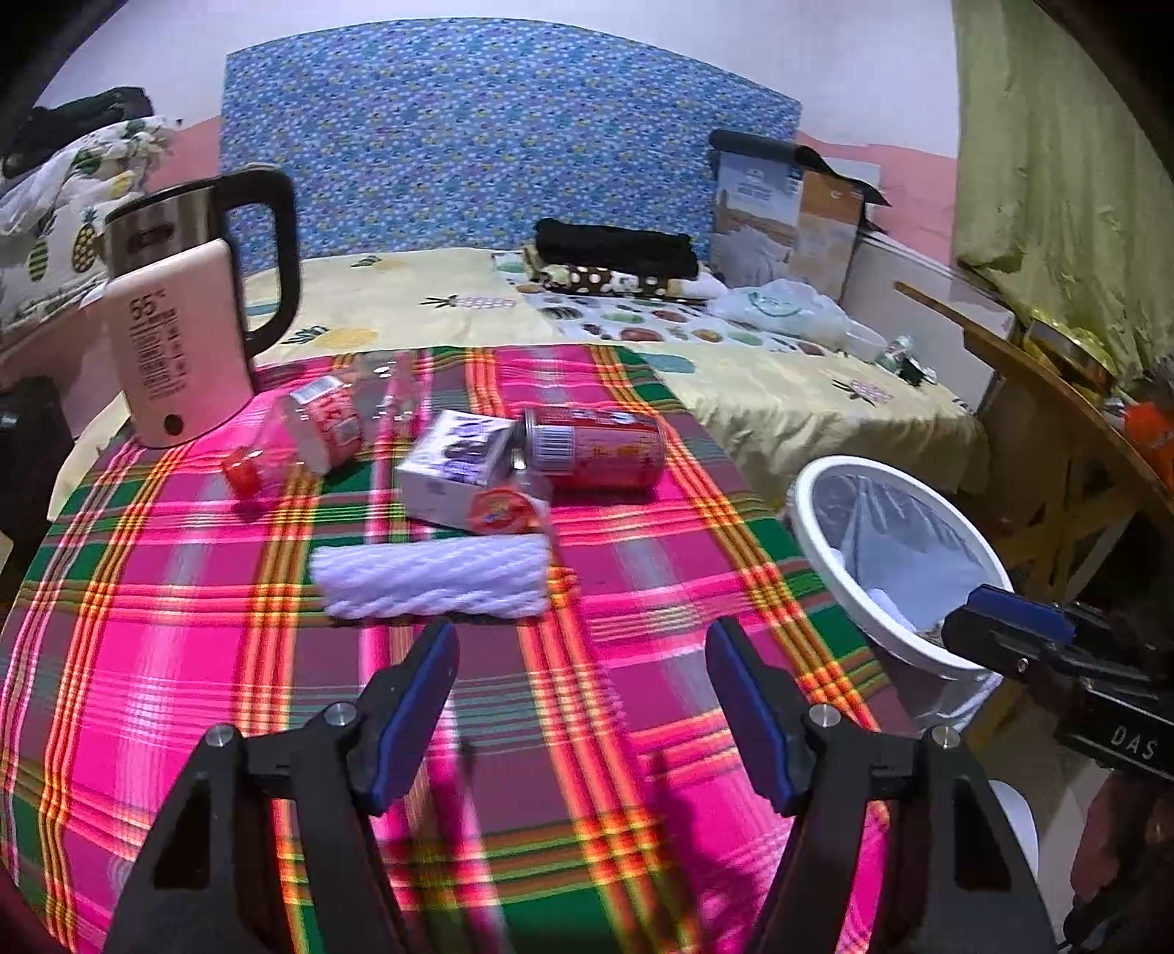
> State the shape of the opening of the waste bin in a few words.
Round, with a circular rim
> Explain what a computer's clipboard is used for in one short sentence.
It temporarily holds copied or cut data so it can be pasted elsewhere.
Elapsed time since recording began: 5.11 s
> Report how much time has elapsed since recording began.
5.11 seconds have elapsed since recording began.
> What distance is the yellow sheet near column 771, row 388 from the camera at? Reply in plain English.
Along the camera's viewing axis, the yellow sheet near column 771, row 388 is 70.4 cm out.
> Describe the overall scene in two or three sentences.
A table with a bright checked cloth holds a kettle, a plastic bottle, a red can, a small box and a rolled white cloth, with dark gripper fingers in the foreground. Behind it is a bed with a blue patterned headboard and some folded fabric on top. A lined waste bin stands to the right of the table, and a greenish curtain hangs in the upper right.
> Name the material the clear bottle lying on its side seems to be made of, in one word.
Plastic
